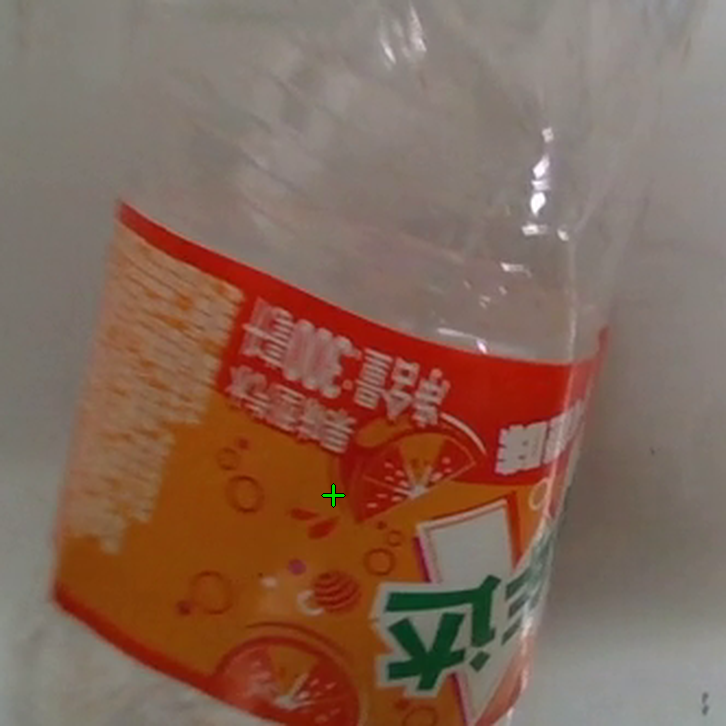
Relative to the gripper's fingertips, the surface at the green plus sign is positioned 0.01 m to the left, 0.02 m up and 0.01 m back.
